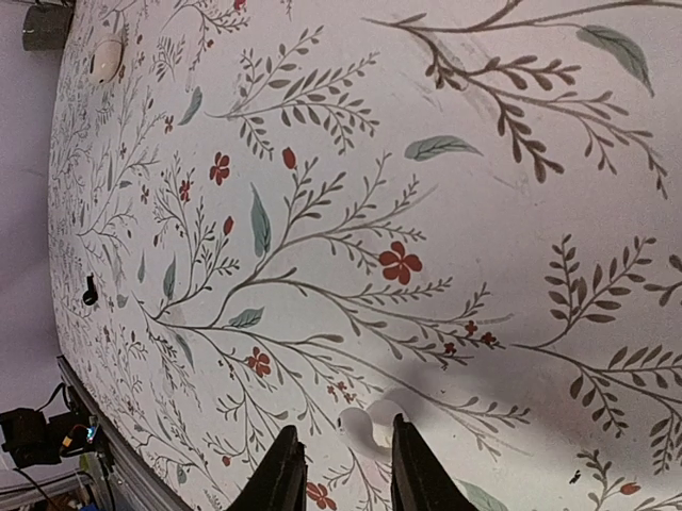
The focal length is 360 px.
**Question:** Which of the surface at (70, 470) or the surface at (78, 120) is the shorter distance from the camera?
**Answer:** the surface at (78, 120)

**Question:** Say how far the surface at (299, 414) is from the surface at (70, 470). (Unit: cm)
**Answer:** 83.2 centimetres

**Question:** How much extra distance from the camera does the surface at (299, 414) have compared with the surface at (505, 309)? (Unit: cm)
**Answer:** 5.3 centimetres

**Question:** distance camera the surface at (606, 225)
(Unit: cm)
**Answer:** 7.9 centimetres

**Question:** From this vantage point, how far off is the surface at (517, 285)? (Unit: cm)
**Answer:** 9.6 centimetres

